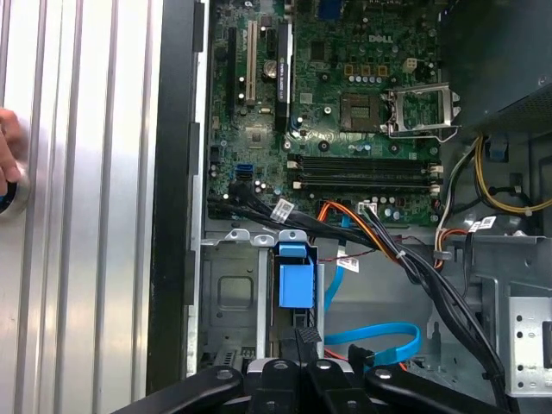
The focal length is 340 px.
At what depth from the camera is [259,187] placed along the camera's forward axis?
1.152 ft

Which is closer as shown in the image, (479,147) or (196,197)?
(196,197)

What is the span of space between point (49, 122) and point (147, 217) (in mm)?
153

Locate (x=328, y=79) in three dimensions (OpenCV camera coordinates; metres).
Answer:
(0.058, -0.140, 0.365)

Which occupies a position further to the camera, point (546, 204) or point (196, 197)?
point (546, 204)

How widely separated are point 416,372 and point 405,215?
157 mm

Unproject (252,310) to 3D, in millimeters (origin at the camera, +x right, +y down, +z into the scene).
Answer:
(-23, 105, 361)

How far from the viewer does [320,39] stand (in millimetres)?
369

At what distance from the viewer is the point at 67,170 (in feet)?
1.216

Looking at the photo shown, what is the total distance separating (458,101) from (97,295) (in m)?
0.424

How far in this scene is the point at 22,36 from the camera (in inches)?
14.91

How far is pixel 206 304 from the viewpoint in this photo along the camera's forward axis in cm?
35.9

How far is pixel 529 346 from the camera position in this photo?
208mm

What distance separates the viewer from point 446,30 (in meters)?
0.369

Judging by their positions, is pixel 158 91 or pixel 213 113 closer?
pixel 158 91

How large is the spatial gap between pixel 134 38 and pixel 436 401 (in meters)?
0.432

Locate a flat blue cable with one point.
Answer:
(383,329)

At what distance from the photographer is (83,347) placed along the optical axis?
0.360 metres
